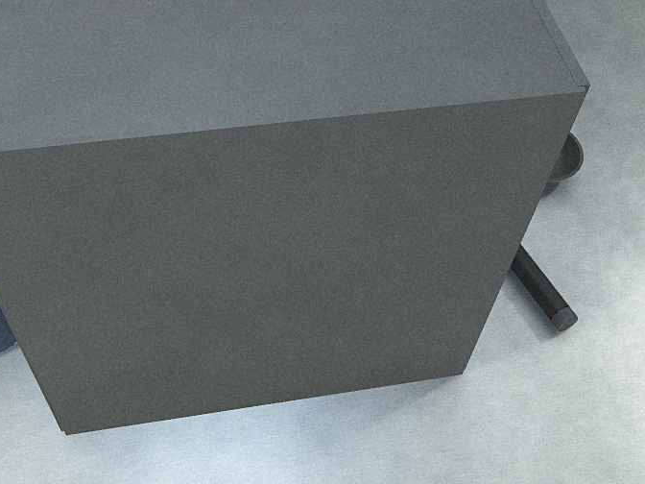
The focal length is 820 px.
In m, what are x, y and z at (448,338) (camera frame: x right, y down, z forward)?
(0.088, 0.067, 0.574)

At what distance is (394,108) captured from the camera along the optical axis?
0.376 metres

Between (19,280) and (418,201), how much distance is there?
21.2 centimetres

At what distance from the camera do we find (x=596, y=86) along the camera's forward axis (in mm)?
828

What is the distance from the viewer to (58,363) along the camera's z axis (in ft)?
1.633

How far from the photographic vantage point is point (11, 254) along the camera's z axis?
403 mm

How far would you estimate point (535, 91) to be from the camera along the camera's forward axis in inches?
15.27

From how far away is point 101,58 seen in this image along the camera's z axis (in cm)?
38.3

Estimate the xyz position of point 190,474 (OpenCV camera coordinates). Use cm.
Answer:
(-9.2, 16.2, 57.0)

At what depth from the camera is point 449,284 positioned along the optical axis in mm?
513

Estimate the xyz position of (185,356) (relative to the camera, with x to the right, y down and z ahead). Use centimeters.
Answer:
(-8.7, 7.3, 52.2)

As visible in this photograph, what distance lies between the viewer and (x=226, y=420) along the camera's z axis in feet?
1.952

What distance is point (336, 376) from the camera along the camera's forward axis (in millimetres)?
589

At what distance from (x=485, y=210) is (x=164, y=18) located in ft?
0.651

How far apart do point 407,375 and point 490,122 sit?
26.7cm

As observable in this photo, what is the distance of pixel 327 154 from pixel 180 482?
29.1cm

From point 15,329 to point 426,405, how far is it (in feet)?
0.991
